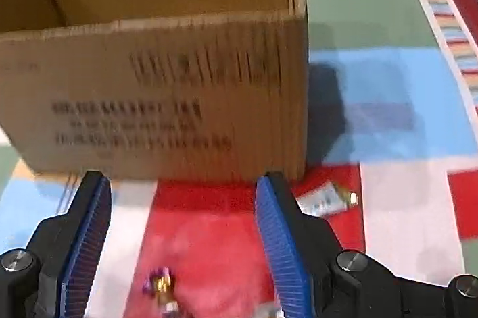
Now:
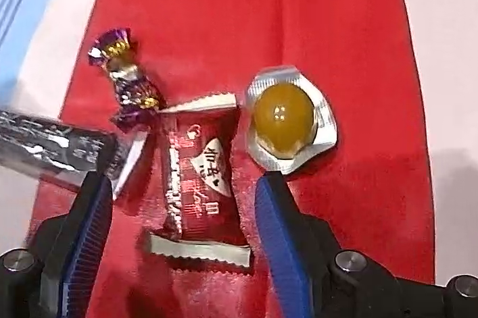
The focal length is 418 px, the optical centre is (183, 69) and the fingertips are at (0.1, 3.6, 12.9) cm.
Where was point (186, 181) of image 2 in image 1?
out of view
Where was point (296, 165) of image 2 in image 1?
out of view
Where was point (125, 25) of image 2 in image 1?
[167, 265]
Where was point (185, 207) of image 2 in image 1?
out of view
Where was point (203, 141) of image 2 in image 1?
out of view
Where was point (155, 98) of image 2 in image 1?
out of view
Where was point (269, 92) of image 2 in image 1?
out of view
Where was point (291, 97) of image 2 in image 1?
out of view
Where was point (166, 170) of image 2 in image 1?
out of view
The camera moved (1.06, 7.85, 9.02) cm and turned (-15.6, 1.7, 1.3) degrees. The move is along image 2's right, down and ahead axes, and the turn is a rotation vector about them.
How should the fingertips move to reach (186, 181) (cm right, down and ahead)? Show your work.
In image 1: out of view, so can't triangulate
Depth by eye ≈ 13.7 cm
Right of the camera = (x − centre x) × depth / focal length = (186 − 183) × 13.7 / 418 = 0.1 cm
Down from the camera = (y − centre y) × depth / focal length = (181 − 69) × 13.7 / 418 = 3.7 cm
Offset = (right, down, depth) − fingertips = (0.1, 3.7, 13.7) − (0.1, 3.6, 12.9) = (0.0, 0.1, 0.8) cm
Would the fingertips close on that exact spot? maybe
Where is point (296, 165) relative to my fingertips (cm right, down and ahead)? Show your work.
In image 1: out of view, so can't triangulate
Depth by eye ≈ 14.4 cm
Right of the camera ≈ 4.1 cm
Down from the camera ≈ 3.4 cm
Offset = (right, down, depth) − fingertips = (4.1, 3.4, 14.4) − (0.1, 3.6, 12.9) = (4.0, -0.2, 1.5) cm
Would the fingertips close on that exact spot? maybe
